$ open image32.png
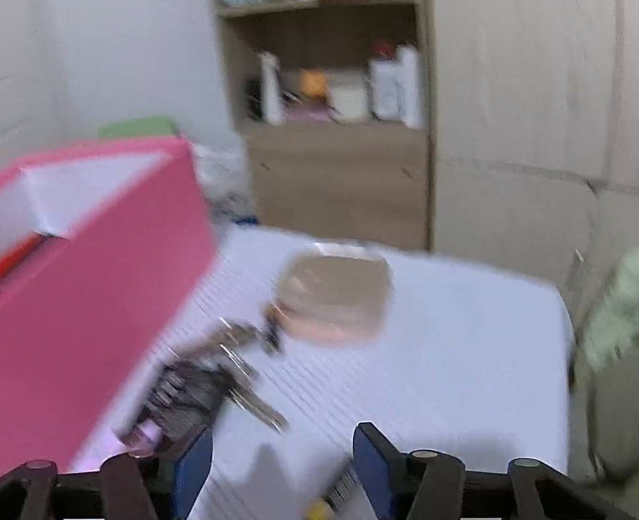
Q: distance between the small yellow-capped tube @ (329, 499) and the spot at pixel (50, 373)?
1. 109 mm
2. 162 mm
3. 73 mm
2
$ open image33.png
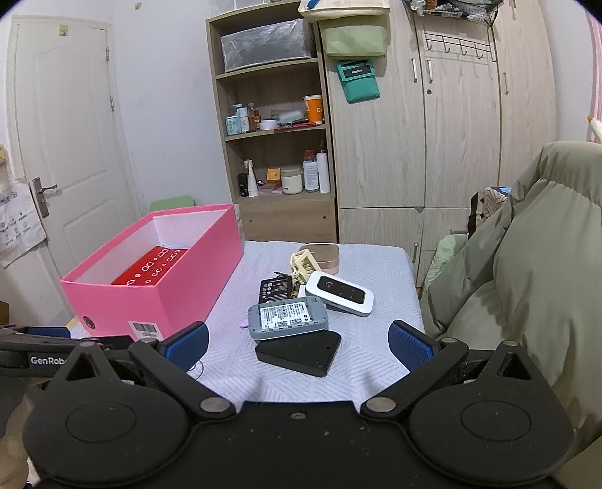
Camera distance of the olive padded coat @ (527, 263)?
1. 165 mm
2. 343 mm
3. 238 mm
3
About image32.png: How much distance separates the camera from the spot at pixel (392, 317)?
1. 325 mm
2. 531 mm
1
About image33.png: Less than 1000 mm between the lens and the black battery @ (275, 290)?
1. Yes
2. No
1
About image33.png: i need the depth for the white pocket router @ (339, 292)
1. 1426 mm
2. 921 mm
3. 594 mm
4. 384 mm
4
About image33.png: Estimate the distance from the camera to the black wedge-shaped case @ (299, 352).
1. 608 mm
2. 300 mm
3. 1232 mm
2
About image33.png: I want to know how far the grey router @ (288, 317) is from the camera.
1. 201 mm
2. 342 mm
2
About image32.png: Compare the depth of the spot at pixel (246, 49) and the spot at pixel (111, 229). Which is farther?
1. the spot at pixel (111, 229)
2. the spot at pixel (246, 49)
2
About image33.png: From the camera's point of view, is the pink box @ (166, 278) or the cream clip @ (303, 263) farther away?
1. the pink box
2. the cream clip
2
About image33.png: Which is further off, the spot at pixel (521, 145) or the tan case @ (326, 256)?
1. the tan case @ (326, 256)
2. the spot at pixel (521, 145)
2
